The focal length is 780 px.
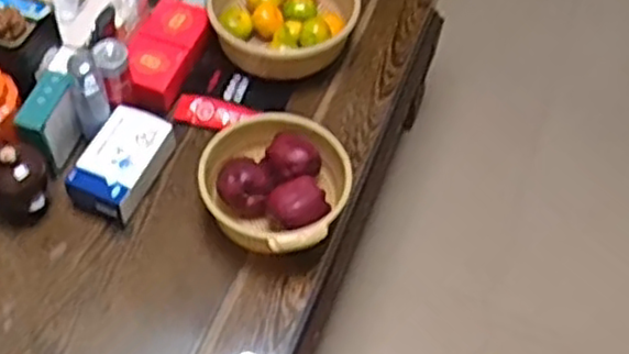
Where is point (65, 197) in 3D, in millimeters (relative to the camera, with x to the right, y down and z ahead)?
(-366, 30, 1119)

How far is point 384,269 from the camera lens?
1.80 m

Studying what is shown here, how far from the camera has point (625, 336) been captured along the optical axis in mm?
1800

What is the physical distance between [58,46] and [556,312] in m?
1.27

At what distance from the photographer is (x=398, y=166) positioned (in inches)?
75.58

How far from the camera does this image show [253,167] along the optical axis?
3.515 ft

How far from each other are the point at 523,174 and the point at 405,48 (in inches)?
31.14

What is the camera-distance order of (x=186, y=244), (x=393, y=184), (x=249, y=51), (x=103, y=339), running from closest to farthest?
(x=103, y=339) < (x=186, y=244) < (x=249, y=51) < (x=393, y=184)

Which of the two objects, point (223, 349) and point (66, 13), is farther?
point (66, 13)

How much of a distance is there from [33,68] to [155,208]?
10.38 inches

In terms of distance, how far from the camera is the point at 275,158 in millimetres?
1111

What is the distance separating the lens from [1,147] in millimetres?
1020

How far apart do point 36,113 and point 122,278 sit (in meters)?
0.26

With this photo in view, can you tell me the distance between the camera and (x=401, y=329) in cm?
181.6

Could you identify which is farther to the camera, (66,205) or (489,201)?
(489,201)

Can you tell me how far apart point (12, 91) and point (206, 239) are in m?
0.34

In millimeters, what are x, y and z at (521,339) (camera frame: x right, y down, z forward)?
(473, 375, 1863)

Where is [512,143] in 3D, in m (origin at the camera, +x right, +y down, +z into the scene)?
(0.493, -0.084, 2.036)

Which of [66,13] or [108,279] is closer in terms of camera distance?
[108,279]

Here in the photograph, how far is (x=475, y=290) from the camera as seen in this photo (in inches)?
73.91

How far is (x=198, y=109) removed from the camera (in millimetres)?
1216

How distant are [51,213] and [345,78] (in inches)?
20.68

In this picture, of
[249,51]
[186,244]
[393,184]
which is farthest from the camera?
[393,184]
